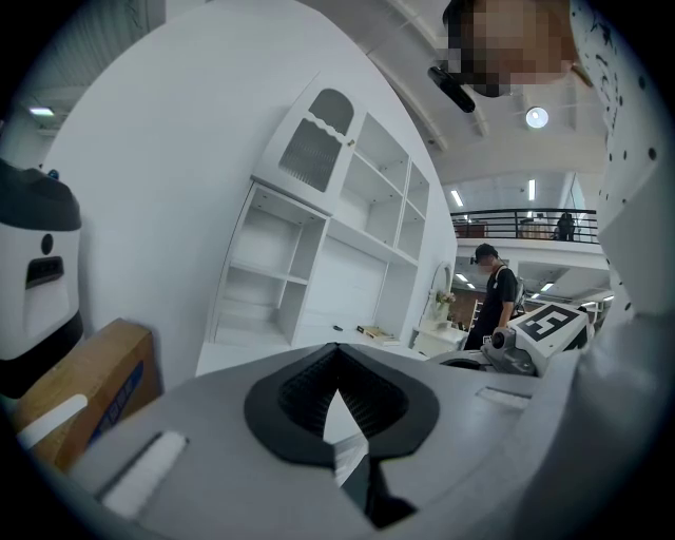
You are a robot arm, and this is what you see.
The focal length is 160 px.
### Based on this photo, what's the distance between the point at (411,317) and the point at (280,350)? (Unit: m)
~1.359 m

### Between the point at (353,248) and the point at (424,157), what's the distance? (Unit: m)
Straight line: 1.431 m.

### Quick one: depth of the point at (353,248)? (Unit: m)
It's about 0.938 m away.

### I'd like the distance from the camera to the point at (411,317). (Unit: m)
1.440 m, roughly.

### Relative to the point at (328,291), how far back does the point at (424,157) sit? (Unit: m)
It's 0.520 m farther away.

### What distance separates the point at (273,305) from the camera? (Unit: m)
It's roughly 0.698 m from the lens.

### What depth would a depth sensor at the camera report for the point at (421,128)? (Unit: m)
Somewhere near 3.255 m.

